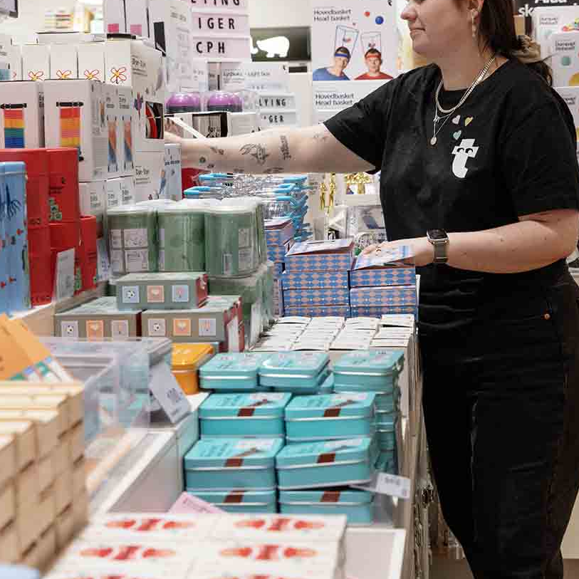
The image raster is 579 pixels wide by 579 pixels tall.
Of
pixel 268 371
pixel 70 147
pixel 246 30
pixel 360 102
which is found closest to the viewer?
pixel 268 371

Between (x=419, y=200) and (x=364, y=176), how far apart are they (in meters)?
2.88

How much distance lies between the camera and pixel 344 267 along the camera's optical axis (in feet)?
10.4

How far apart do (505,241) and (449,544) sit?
1.87m

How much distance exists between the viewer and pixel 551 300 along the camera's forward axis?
262 centimetres

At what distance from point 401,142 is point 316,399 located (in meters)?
0.96

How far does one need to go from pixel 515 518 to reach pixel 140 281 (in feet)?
3.39

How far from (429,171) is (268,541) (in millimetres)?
1598

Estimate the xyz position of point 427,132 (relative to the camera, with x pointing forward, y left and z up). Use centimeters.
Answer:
(274, -34, 39)

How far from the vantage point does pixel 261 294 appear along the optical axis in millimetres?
2855

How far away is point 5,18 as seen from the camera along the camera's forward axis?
3.68 meters

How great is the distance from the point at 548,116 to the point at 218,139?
1.08 metres

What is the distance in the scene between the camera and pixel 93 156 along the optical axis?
2630mm

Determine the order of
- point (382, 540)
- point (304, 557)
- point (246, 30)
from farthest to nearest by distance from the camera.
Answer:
point (246, 30), point (382, 540), point (304, 557)

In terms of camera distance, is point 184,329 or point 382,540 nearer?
point 382,540

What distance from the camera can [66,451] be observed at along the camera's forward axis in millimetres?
1300

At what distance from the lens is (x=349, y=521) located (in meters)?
1.87

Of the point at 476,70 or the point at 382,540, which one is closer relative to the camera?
the point at 382,540

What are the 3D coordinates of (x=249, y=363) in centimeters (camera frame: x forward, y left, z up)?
(224, 8, -15)

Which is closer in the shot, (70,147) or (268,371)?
(268,371)

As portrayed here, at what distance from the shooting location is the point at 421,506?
3152mm

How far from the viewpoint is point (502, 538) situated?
2632 millimetres

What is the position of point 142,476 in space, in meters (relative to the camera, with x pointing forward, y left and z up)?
(1.64, 0.22, -0.27)
